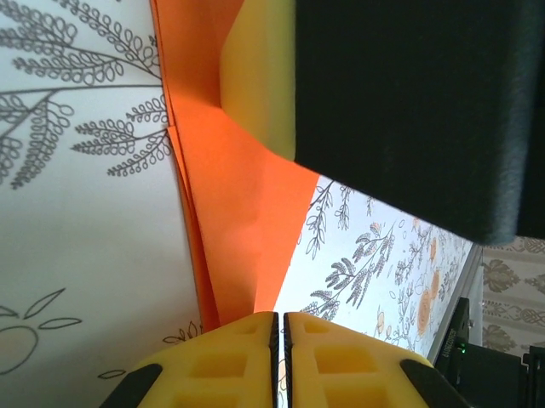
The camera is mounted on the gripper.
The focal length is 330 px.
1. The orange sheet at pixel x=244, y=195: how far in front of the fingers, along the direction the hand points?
The orange sheet at pixel x=244, y=195: 2.1 cm.
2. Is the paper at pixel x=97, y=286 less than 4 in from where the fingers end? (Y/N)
Y
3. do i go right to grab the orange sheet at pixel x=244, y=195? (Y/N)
N
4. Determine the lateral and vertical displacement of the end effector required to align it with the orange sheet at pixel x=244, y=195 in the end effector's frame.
Go 1.1 cm to the left and 3.1 cm up.
